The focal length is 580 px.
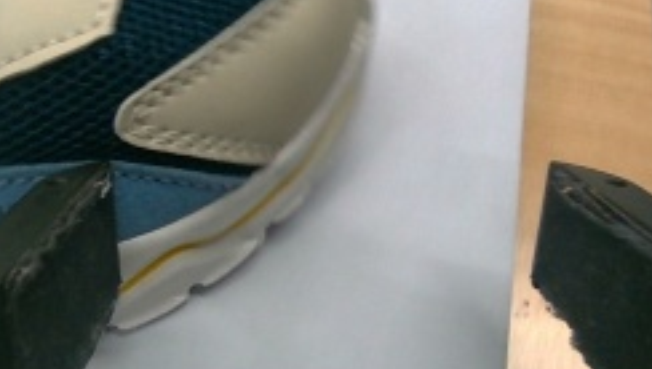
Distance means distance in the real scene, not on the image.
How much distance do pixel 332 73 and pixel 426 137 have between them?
1.27 inches

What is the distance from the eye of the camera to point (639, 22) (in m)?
0.174

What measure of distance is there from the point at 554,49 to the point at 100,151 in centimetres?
13.2

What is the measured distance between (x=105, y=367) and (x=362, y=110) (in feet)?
0.265

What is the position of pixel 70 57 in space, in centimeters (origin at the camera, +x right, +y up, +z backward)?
(-4.4, 2.2, -9.5)

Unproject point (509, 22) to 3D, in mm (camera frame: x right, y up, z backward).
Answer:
(47, 42, -152)

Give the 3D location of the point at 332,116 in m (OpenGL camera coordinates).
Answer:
(0.001, 0.014, -0.123)

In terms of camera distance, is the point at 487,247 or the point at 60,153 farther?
the point at 487,247

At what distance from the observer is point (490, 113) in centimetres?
14.1

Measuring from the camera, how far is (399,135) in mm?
139

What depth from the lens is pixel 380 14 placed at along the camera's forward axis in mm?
154

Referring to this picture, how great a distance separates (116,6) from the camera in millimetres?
98

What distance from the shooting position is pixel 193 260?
0.117m

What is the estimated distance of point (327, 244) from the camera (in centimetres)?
12.7

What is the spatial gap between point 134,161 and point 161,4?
2.9 cm

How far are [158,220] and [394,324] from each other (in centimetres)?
5.1

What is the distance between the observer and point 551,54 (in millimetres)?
169

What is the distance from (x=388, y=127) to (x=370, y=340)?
0.164ft

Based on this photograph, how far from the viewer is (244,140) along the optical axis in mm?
111

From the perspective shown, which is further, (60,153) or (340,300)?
(340,300)
